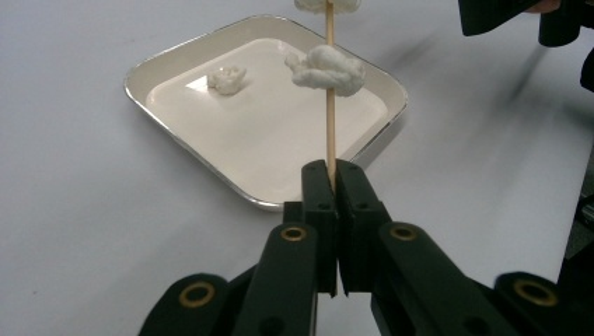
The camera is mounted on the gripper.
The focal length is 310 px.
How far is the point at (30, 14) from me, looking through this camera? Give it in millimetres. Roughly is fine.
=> 248
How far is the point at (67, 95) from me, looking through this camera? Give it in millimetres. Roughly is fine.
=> 200
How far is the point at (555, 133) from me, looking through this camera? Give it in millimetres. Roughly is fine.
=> 241
